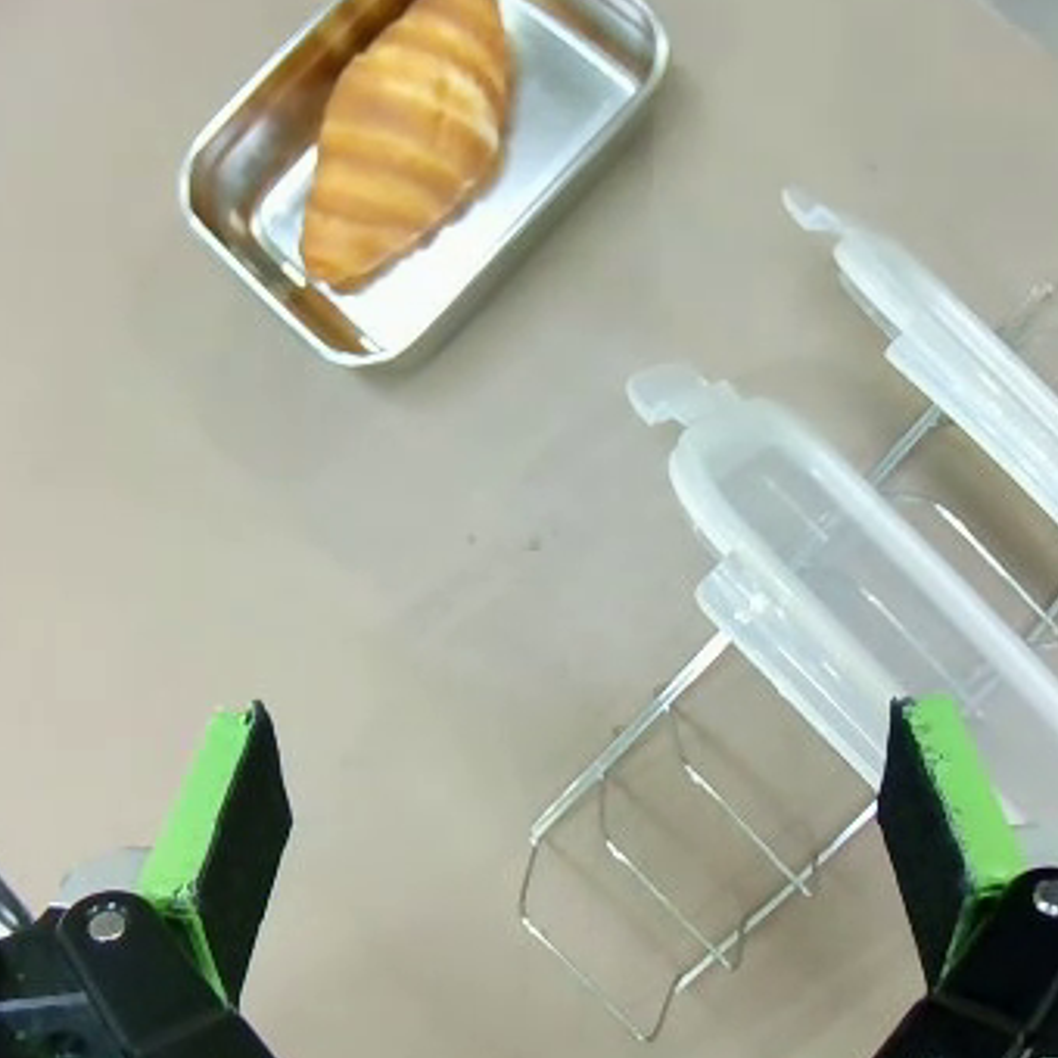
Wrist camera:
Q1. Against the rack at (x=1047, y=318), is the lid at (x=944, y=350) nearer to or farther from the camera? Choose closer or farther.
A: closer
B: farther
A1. A

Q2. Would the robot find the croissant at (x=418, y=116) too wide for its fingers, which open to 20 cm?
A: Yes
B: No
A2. B

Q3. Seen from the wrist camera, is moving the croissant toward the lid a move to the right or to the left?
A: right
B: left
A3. A

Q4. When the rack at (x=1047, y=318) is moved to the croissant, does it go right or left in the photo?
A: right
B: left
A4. B

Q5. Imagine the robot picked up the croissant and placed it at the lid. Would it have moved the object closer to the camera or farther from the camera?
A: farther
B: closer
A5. B

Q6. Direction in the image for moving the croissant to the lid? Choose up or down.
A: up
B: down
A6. B

